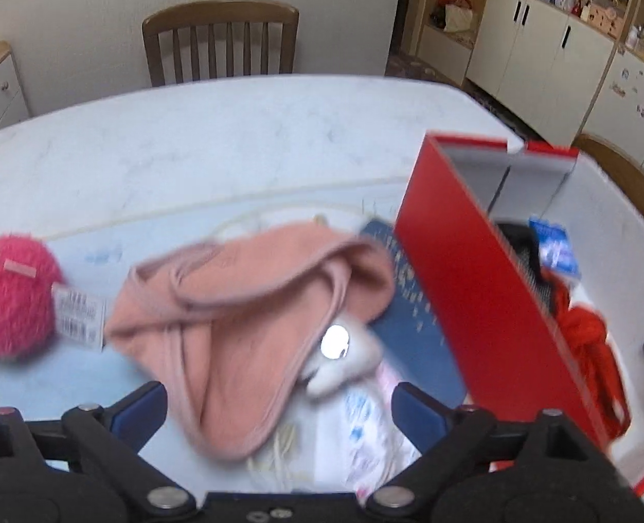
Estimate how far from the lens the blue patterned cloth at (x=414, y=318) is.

286 mm

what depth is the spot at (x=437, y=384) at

252 mm

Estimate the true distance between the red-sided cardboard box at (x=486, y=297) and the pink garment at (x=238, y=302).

149 mm

